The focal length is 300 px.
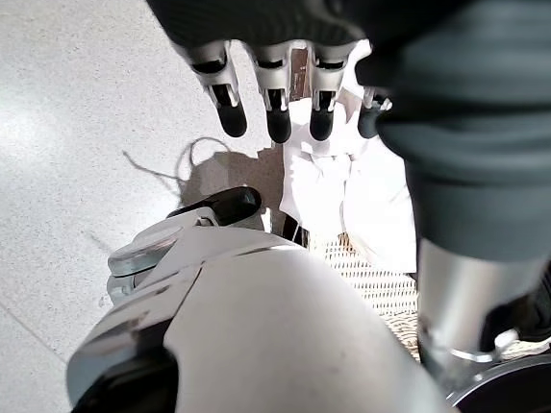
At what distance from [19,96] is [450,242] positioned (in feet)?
2.849

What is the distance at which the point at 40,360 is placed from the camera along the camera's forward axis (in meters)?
0.707

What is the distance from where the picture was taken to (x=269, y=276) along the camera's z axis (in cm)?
10.8

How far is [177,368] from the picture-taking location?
73 mm

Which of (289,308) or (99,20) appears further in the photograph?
(99,20)

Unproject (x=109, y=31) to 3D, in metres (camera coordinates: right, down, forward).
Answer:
(-0.373, -0.394, 0.705)

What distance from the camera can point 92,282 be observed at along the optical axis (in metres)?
0.729

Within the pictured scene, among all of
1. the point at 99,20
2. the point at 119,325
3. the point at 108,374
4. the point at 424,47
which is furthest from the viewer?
the point at 99,20

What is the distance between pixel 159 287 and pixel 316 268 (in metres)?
0.066

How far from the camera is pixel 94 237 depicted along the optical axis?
0.723m

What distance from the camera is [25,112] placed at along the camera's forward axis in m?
0.669

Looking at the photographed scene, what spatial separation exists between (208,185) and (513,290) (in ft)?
2.408

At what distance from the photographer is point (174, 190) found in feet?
2.515

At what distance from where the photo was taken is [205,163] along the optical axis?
0.756 metres

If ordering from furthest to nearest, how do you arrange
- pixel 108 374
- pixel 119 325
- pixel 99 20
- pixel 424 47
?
pixel 99 20
pixel 119 325
pixel 108 374
pixel 424 47

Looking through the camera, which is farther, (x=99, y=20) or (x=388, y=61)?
(x=99, y=20)

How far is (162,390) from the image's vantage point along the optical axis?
0.231 ft

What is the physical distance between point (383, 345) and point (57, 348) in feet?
2.911

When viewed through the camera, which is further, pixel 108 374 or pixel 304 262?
pixel 304 262

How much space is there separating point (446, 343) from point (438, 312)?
13 millimetres

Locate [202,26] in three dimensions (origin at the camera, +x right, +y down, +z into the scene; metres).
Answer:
(-0.018, -0.046, 0.079)

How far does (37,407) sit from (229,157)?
0.756 meters

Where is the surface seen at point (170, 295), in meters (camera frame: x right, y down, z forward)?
(-0.040, 0.034, 0.115)
